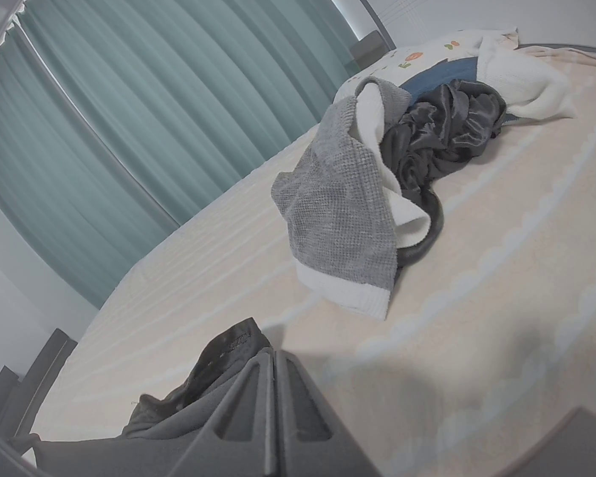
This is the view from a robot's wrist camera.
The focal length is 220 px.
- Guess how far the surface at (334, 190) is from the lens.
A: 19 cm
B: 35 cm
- A
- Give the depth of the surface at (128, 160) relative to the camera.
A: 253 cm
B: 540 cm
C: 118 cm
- C
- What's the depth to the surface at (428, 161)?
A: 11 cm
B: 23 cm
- B
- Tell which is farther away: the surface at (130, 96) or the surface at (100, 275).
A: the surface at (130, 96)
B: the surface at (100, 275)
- B
